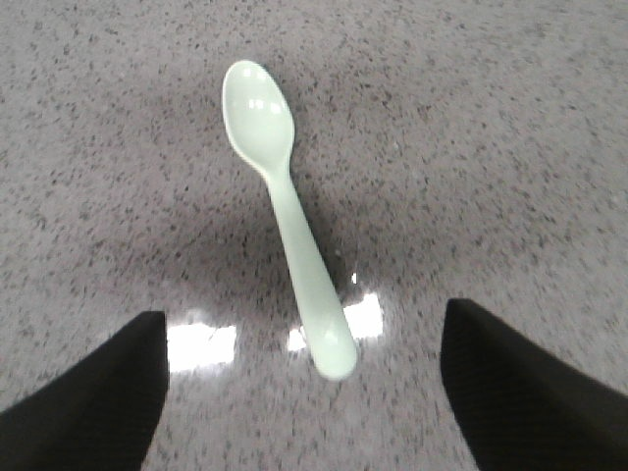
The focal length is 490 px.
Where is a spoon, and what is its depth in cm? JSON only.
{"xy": [256, 112], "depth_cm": 23.3}
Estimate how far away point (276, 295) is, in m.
0.239
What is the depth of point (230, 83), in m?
0.233
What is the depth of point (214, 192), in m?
0.240
